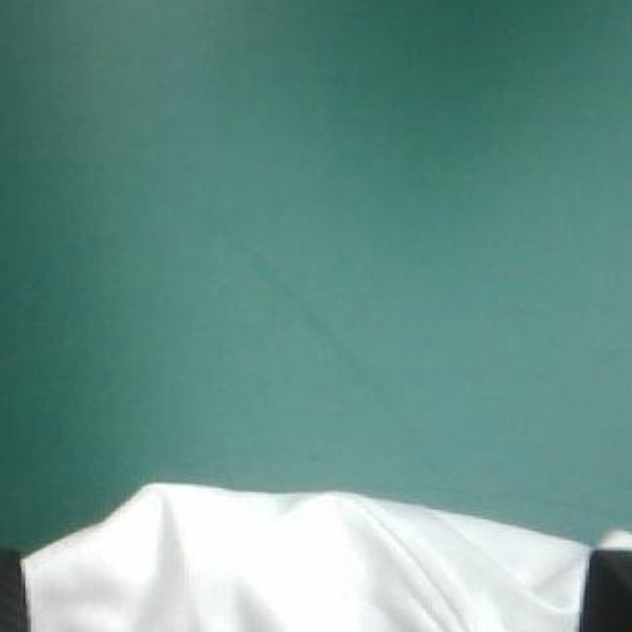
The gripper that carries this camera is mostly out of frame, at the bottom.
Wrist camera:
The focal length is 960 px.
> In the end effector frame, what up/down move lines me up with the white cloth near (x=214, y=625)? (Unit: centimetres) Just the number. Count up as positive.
-12.0
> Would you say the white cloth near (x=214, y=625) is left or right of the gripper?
left
